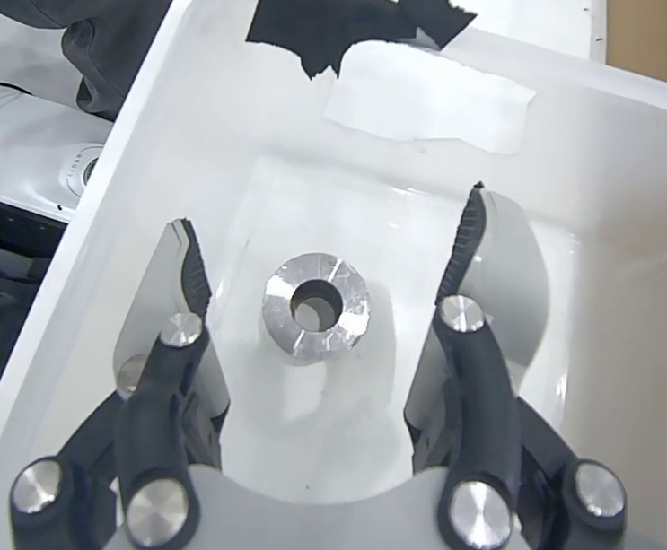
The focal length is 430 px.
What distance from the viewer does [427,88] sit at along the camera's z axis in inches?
5.70

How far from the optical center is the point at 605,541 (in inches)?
2.63

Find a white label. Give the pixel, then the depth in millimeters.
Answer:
[430,99], 150 millimeters

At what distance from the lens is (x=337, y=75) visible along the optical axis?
0.484 ft

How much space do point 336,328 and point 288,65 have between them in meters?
0.098

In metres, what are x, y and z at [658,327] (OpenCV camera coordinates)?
(0.122, 0.021, 0.159)

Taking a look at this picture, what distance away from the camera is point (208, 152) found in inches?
7.20

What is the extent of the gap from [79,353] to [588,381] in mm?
201

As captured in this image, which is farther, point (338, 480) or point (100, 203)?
point (338, 480)

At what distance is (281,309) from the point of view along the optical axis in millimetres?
154

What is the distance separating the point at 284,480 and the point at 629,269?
17.5cm

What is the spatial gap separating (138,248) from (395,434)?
13.3 cm

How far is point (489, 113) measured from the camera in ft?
0.490

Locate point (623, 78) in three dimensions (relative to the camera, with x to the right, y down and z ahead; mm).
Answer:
(90, -60, 122)

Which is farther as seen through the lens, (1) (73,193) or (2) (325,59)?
(1) (73,193)

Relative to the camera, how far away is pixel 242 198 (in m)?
0.213

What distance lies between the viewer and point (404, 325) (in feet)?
0.676

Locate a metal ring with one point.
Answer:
(317, 307)

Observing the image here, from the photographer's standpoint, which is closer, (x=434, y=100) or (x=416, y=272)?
(x=434, y=100)
